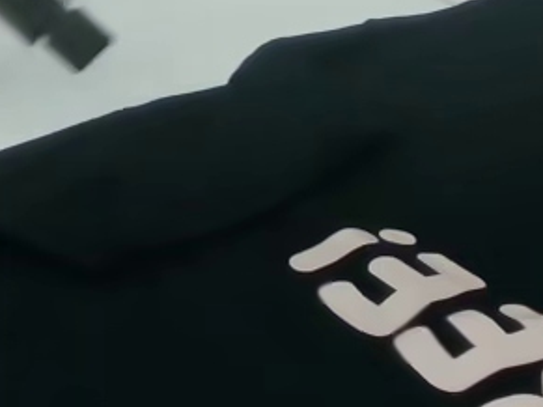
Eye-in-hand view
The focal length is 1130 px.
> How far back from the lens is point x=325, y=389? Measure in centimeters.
around 35.4 cm
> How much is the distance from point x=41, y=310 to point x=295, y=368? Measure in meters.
around 0.095 m
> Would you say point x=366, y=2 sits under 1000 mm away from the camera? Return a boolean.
true
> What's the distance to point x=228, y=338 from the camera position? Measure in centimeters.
around 37.8 cm
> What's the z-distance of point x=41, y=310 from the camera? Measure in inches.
around 15.6 in
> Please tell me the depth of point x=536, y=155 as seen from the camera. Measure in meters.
around 0.486 m
